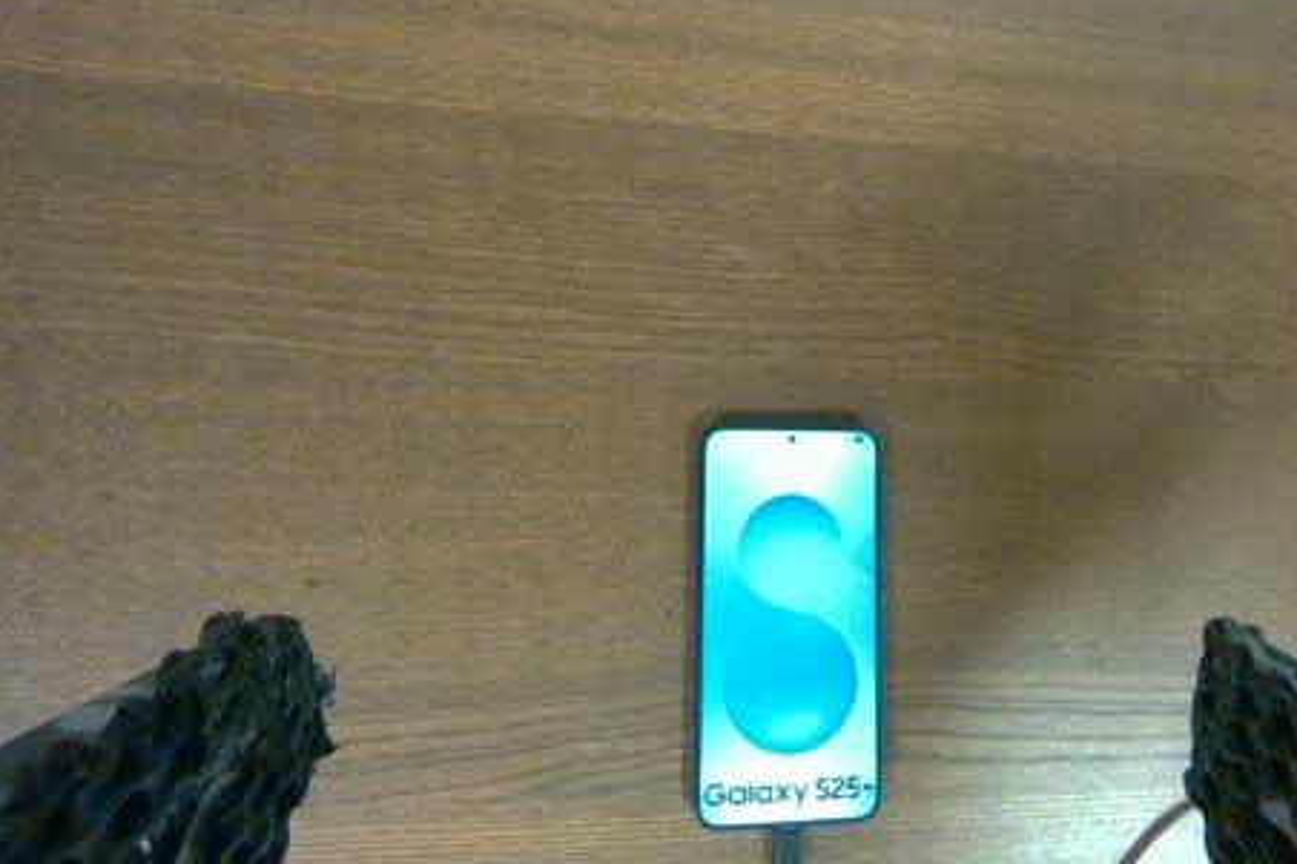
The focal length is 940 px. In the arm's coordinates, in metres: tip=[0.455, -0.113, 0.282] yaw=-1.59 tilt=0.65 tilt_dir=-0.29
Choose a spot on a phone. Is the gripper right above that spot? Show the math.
Phone: pixel (787, 658)
Going straight down, the gripper lands at: (623, 545)
Gap right in the image ≈ 0.067 m
Gap up in the image ≈ -0.045 m
Image right, in the arm's axes = (cos(yaw), sin(yaw)) = (cos(-1.59), sin(-1.59)) = (-0.019, -1.000)
Image up, in the arm's axes = (-sin(yaw), cos(yaw)) = (1.000, -0.019)
Move = gap right · image right + gap up · image up = 0.067 · (-0.019, -1.000) + (-0.045) · (1.000, -0.019) = (-0.046, -0.066) m
Target = tip + move = (0.455, -0.113) + (-0.046, -0.066) = (0.409, -0.179) m
Distance to move = √((-0.046)² + (-0.066)²) = 0.080 m
Lined up (within 0.02 m)? 0.080 ≥ 0.02, so no
